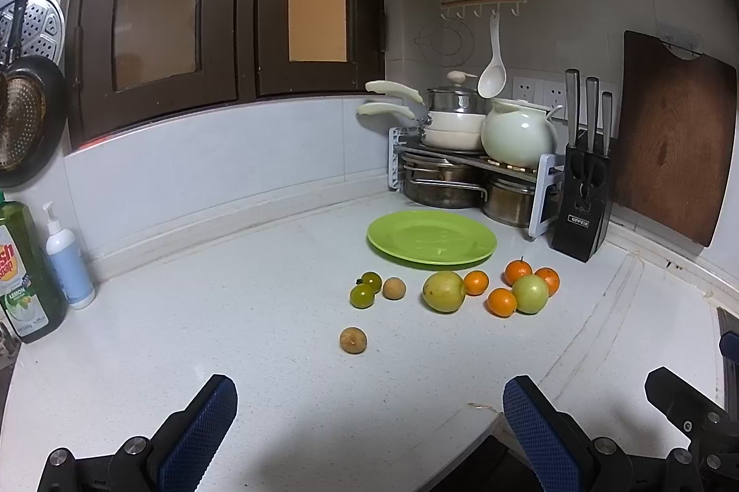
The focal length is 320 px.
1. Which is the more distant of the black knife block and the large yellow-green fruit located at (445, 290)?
black knife block
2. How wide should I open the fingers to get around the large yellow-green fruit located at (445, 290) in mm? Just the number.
51
